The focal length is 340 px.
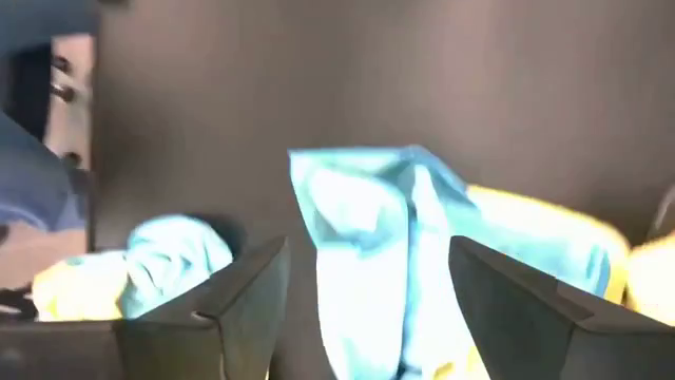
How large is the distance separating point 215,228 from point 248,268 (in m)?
0.281

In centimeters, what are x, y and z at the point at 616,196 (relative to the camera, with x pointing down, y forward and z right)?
(0.4, 26.3, 21.6)

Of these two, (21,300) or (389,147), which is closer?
(389,147)

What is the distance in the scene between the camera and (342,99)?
0.308m

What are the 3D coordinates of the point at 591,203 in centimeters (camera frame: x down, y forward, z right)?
(0.9, 26.7, 20.0)

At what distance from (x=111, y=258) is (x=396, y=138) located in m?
0.298

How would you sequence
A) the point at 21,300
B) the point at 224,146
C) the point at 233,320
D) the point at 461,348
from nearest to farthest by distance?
the point at 233,320 < the point at 461,348 < the point at 224,146 < the point at 21,300

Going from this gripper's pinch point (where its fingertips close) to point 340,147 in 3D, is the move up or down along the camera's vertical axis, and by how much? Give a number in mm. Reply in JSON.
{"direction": "up", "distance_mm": 58}

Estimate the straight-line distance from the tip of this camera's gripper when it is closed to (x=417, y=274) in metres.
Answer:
0.153

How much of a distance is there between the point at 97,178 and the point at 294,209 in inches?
9.05

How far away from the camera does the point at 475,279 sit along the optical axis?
3.56 inches

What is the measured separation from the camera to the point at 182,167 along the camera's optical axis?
347 mm

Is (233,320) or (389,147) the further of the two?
(389,147)

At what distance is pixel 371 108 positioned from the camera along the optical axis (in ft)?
0.991

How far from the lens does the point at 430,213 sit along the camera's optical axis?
0.242 m

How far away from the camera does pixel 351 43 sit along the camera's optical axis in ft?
0.995

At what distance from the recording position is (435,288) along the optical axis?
246 mm

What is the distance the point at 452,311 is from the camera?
0.244m

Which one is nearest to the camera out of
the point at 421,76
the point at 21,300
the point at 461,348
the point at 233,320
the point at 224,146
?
the point at 233,320

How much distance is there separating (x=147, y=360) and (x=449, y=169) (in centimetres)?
27.8

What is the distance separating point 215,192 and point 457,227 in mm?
230

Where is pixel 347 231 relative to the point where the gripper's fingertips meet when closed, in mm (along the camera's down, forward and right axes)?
(13, 156, -3)

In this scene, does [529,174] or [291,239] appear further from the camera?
[291,239]

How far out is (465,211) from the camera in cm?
25.0

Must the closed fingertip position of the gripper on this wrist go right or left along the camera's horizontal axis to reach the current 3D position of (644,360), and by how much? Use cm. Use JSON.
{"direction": "right", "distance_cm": 3.2}

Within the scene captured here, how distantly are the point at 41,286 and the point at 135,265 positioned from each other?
3.24 inches

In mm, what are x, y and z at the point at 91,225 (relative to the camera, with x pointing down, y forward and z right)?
(38, 376, -274)
